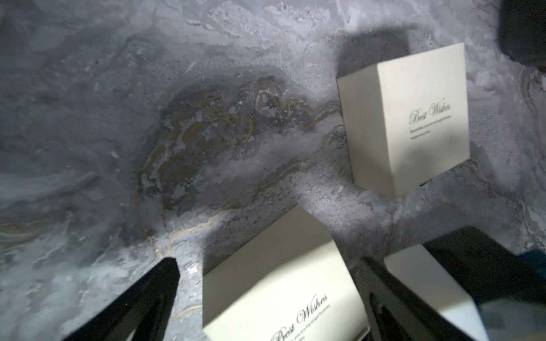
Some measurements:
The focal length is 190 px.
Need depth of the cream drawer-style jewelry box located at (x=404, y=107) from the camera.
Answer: The camera is 11.8 centimeters from the cream drawer-style jewelry box located at (x=404, y=107).
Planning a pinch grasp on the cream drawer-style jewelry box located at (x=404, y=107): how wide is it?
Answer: About 8.6 centimeters across.
